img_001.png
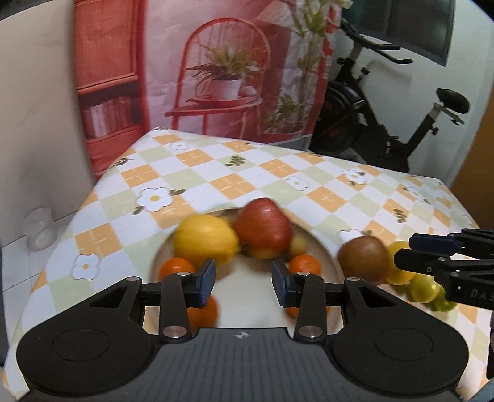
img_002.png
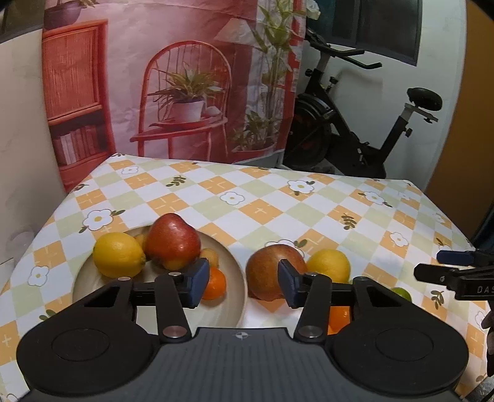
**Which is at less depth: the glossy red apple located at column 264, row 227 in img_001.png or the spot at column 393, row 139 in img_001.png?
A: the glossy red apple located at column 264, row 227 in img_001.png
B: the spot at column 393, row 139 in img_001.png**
A

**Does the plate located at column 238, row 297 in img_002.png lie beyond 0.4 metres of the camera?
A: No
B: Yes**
A

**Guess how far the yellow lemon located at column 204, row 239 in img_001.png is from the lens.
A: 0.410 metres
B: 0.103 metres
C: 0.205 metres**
C

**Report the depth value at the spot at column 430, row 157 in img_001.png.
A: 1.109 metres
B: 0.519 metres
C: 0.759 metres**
A

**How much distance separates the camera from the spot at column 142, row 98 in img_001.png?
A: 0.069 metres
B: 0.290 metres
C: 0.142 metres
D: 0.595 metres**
D

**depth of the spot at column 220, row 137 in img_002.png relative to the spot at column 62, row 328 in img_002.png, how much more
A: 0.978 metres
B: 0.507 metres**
A

